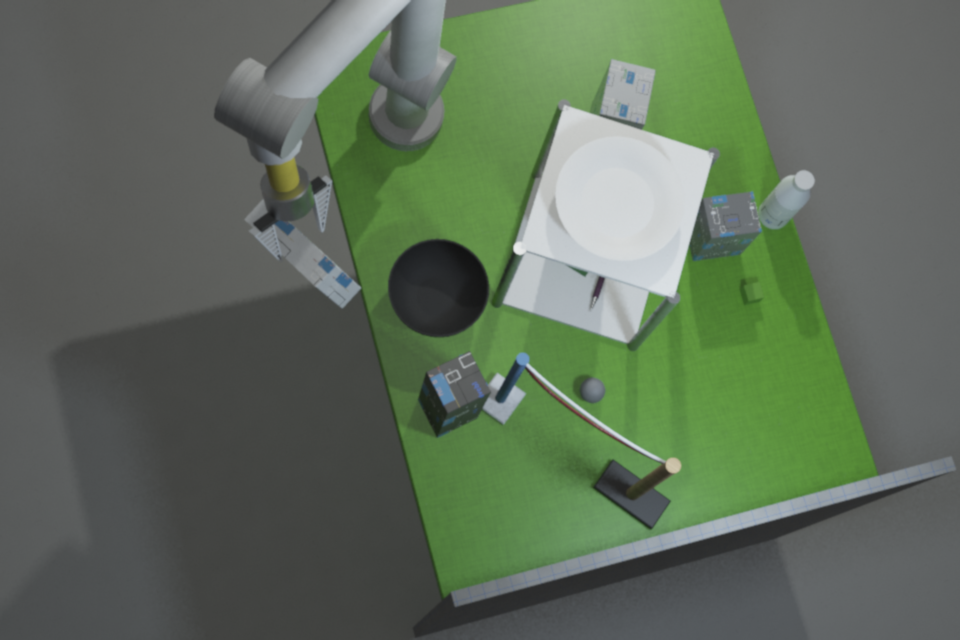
the box at (453, 394) observed depth (meters)	2.07
the ball at (592, 390) camera distance (meters)	2.25
sensor-to-cube at (751, 293) distance (meters)	2.33
camera range to the bottle at (786, 200) (meters)	2.28
